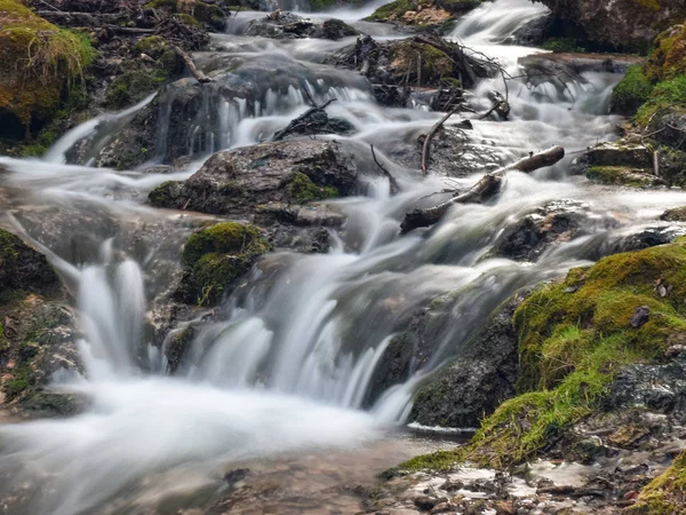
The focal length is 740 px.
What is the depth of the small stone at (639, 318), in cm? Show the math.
Edges: (647, 306), (633, 328)
True span: about 14.3 cm
Apparent span = sqrt((647 - 633)^2 + (328 - 306)^2) = 26 px
Depth = focal length * true span / apparent span = 740 * 14.3 / 26 = 407.0 cm
